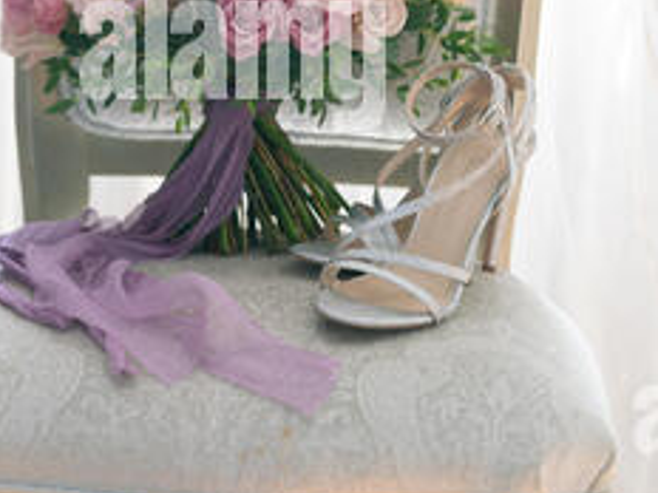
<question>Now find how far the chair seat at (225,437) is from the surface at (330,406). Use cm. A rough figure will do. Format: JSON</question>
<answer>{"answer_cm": 6}</answer>
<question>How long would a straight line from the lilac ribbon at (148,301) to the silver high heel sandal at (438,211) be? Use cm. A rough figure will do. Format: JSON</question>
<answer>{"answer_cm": 24}</answer>
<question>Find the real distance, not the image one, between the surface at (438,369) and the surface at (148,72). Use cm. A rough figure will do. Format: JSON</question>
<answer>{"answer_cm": 27}</answer>
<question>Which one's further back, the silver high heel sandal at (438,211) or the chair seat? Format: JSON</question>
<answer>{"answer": "silver high heel sandal"}</answer>
